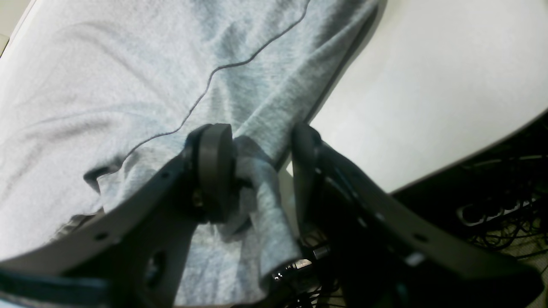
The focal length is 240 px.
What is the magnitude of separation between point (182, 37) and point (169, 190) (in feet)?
0.485

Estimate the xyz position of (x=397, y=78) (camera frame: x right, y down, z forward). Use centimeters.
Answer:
(5.6, -3.5, 10.7)

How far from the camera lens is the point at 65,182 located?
0.211m

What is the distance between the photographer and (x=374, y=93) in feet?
0.360

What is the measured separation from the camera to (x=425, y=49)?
10.4 centimetres

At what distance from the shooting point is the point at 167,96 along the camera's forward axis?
16.8cm

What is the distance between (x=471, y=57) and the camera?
3.78 inches

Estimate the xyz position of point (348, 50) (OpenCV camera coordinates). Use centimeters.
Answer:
(3.7, -5.2, 11.8)

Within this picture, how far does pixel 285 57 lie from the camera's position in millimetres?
125

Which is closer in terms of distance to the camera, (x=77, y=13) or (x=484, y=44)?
(x=484, y=44)

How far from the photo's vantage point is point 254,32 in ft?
0.457

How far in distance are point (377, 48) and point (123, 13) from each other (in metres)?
0.241

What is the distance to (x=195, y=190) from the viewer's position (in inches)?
3.34

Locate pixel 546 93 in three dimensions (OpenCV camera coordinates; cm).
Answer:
(9.9, -2.2, 8.4)

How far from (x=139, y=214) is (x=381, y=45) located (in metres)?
0.121

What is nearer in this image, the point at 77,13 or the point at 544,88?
the point at 544,88

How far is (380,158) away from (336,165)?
0.038m

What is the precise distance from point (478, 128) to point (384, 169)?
3.8cm

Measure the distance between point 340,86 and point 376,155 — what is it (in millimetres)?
38

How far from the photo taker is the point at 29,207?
0.234m

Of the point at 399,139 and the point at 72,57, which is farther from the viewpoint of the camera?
the point at 72,57
